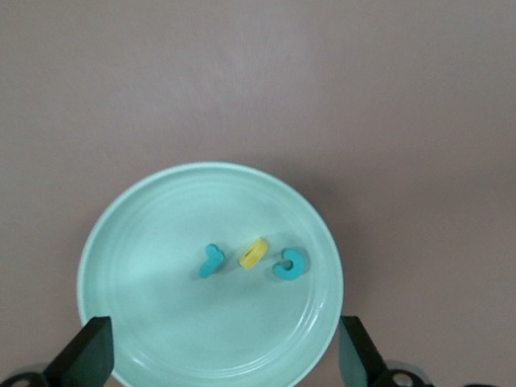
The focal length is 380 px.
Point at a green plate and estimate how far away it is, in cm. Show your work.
Location: (220, 343)
Endpoints: (77, 287), (342, 287)
Apparent span = 342 - 77 = 265 px
Actual span ≈ 19.6 cm
Distance from the camera = focal length · actual span / apparent span = 380 · 19.6 / 265 = 28.1 cm
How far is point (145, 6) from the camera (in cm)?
28.4
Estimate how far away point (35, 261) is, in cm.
29.9
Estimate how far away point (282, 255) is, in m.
0.300
